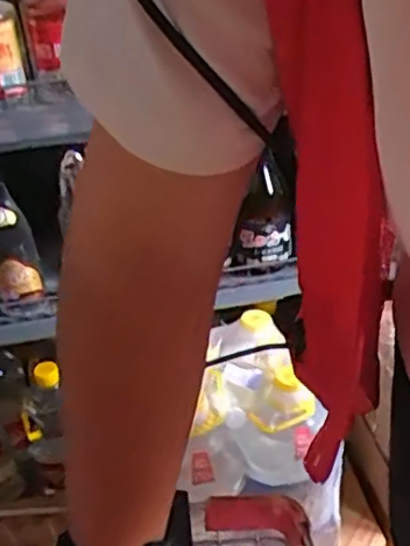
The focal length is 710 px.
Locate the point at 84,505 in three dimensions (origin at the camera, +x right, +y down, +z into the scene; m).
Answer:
(-0.077, 0.148, 0.437)

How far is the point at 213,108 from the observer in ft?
1.109

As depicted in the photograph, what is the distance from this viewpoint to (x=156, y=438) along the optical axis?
0.440 metres

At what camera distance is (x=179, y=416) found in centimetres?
45.0

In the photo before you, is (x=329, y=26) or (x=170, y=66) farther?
(x=170, y=66)

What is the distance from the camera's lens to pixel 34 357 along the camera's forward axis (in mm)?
1314

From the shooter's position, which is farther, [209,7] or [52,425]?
[52,425]

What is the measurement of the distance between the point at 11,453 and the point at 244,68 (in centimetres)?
111.2

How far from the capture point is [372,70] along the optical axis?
286 mm

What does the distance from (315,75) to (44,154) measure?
0.762 meters

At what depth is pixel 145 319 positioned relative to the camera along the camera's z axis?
42.1cm

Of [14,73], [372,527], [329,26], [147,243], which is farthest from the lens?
[372,527]

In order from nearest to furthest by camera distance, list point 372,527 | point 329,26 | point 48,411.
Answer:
point 329,26
point 372,527
point 48,411

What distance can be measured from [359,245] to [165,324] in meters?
0.135

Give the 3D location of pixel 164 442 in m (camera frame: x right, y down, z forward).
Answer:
(-0.026, 0.109, 0.444)

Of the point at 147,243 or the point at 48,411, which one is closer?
the point at 147,243

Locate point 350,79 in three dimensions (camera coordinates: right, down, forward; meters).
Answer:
(0.059, -0.078, 0.298)

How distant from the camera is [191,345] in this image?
44.2 centimetres

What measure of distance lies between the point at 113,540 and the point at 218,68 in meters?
0.286

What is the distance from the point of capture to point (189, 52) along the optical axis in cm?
31.8

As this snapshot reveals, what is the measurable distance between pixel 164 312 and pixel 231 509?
214 millimetres

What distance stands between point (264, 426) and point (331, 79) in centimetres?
64.4

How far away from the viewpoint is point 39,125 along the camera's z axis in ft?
3.275
